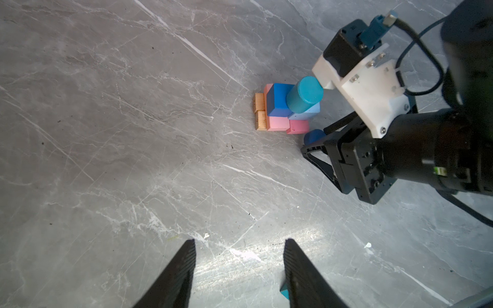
Does the teal cylinder seen at (303, 92) lie closer than 200 mm to the tips of the claw?
Answer: yes
Is the dark-blue cube seen at (278, 100) within a radius of 300 mm around the gripper fingertips?
Answer: yes
fingers -> the light-blue cube seen at (307, 113): lateral, vertical, depth? No need to be exact.
Answer: right by 85 mm / up by 31 mm / forward by 148 mm
